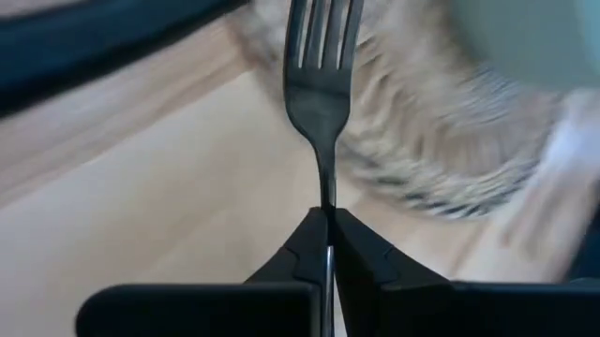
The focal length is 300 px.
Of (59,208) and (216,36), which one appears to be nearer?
(59,208)

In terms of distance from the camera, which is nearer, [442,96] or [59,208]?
[59,208]

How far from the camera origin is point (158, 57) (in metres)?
0.128

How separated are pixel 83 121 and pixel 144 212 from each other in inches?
1.65

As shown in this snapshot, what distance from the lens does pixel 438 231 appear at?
0.229m

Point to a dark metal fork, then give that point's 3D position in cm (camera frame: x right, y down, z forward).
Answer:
[320, 89], at (0.6, -2.8, 10.4)

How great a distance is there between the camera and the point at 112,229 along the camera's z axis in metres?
0.119

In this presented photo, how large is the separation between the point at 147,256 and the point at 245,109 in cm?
7.8

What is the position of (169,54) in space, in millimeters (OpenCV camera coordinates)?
(-57, -50, 130)

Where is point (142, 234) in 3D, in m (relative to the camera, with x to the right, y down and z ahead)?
(-0.066, 0.026, 0.124)

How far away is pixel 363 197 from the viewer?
0.187 metres

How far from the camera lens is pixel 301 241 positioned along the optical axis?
0.078m

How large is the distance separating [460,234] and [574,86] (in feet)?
0.429

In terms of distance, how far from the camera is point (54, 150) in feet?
0.358

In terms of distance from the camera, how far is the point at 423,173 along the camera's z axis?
214 millimetres

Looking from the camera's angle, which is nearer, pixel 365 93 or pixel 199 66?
pixel 199 66

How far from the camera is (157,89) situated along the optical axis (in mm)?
128

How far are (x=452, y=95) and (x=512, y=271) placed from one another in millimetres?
190
